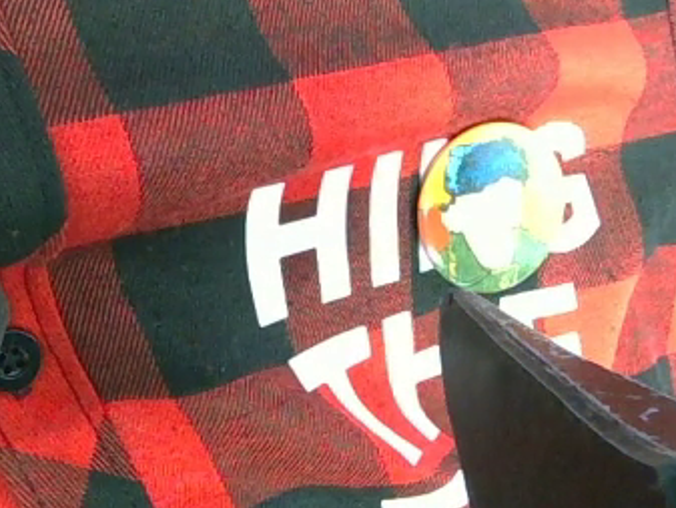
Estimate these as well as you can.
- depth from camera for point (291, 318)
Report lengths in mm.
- 181 mm
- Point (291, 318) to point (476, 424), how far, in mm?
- 64 mm
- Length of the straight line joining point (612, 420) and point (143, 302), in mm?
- 99 mm
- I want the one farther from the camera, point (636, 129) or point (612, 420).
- point (636, 129)
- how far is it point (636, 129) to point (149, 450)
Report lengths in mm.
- 162 mm
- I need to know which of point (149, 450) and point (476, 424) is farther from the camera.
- point (149, 450)
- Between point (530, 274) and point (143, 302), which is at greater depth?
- point (530, 274)
